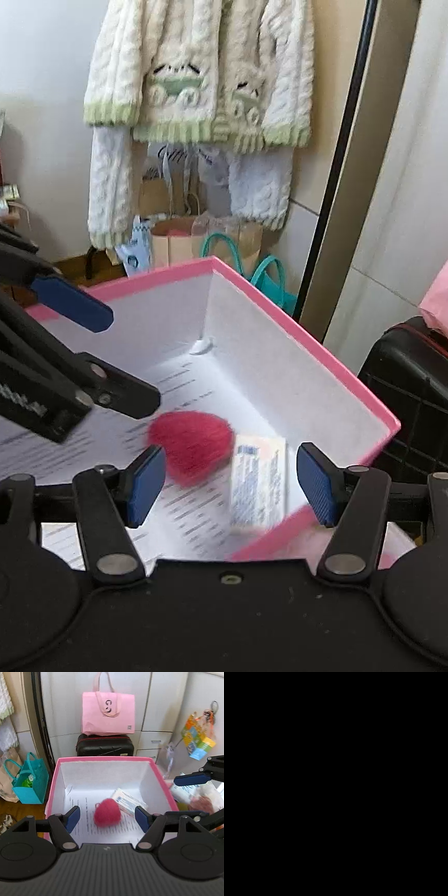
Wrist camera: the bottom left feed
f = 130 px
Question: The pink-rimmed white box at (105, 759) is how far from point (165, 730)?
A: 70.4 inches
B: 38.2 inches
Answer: B

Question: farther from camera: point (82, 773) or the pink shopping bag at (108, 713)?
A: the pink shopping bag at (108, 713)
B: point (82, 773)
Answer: A

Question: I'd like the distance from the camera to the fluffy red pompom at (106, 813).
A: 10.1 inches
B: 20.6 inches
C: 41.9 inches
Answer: A

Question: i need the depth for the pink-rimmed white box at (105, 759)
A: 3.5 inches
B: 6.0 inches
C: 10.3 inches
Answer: C

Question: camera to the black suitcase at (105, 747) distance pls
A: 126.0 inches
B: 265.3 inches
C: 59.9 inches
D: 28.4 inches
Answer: D

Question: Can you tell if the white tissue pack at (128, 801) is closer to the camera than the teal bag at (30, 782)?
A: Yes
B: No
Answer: A

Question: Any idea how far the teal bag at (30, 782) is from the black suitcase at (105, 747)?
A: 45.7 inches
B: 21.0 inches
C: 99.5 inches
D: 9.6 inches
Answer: B

